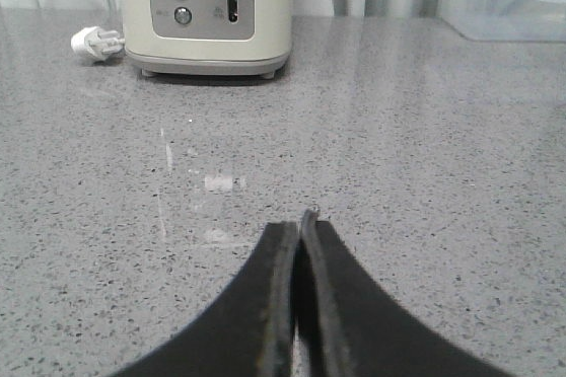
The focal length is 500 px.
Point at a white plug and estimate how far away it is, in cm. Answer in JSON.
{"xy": [94, 43], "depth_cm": 45.8}
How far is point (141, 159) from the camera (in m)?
0.329
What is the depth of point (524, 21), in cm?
57.7
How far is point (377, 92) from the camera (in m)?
0.444
